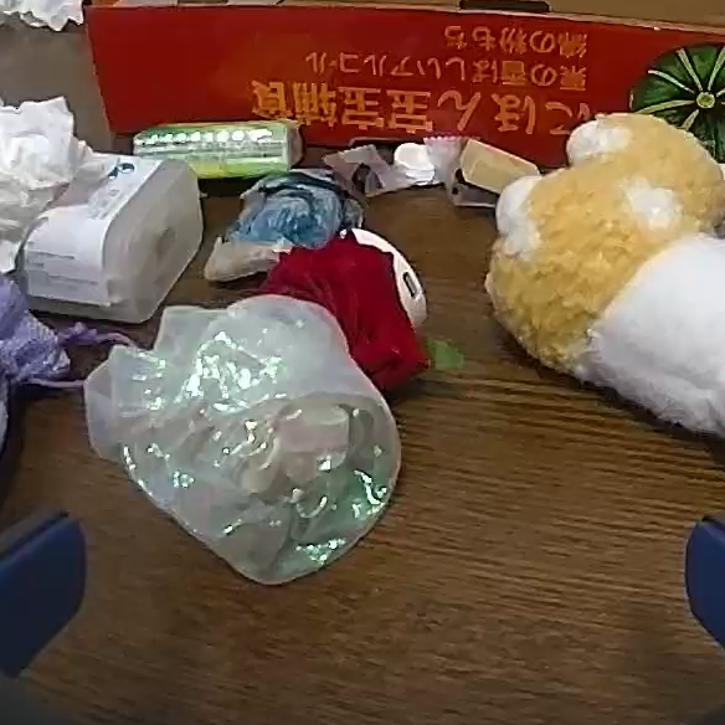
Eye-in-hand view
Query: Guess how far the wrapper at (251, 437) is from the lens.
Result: 0.206 meters
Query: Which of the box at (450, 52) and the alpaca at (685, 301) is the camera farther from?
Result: the box
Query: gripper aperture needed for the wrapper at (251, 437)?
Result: 0.074 meters
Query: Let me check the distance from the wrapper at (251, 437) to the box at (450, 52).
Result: 0.226 meters
